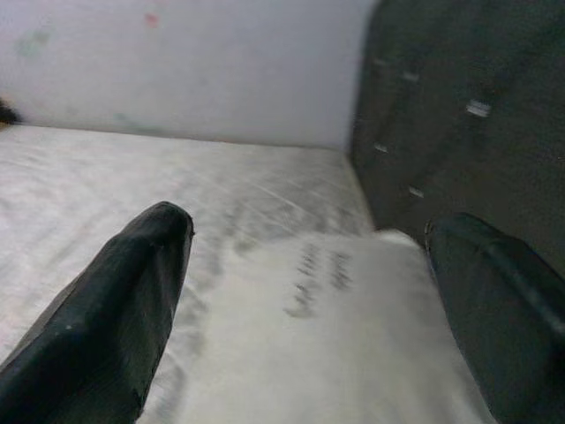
Q: Relative to the camera, is point <18, 289> nearer than point <515, 139>?
A: Nope
Q: Do you think point <313, 280> or point <369, 377> is closer to the camera?
A: Point <369, 377>
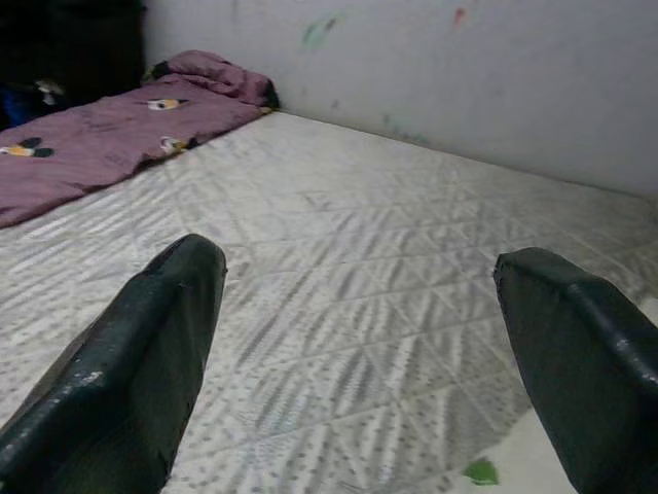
Q: Relative to the camera, is point <380, 215> nearer than point <41, 274>?
A: Nope
Q: Do you think point <256, 275> or point <432, 247> is closer to the camera?
A: Point <256, 275>
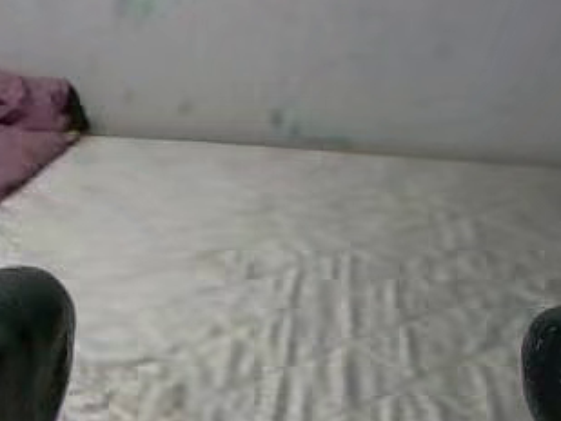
Q: Relative to the camera, is point <540, 420> nearer than point <60, 191>?
A: Yep
Q: Do you think point <91, 327> or point <438, 211> is closer to the camera?
A: Point <91, 327>
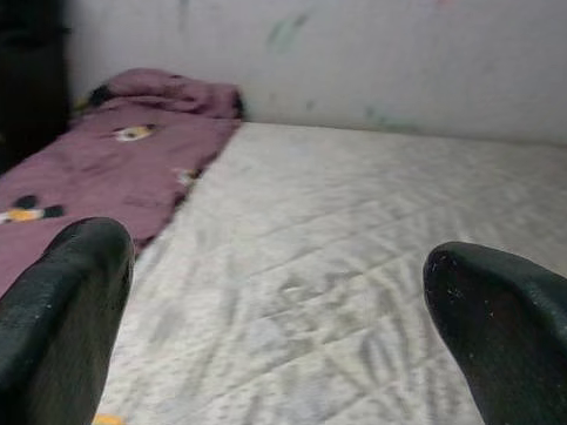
Q: Relative to the camera, is point <445, 187> nearer than point <501, 409>?
A: Nope
Q: Do you think point <480, 331> or point <426, 359> is closer to the camera?
A: Point <480, 331>
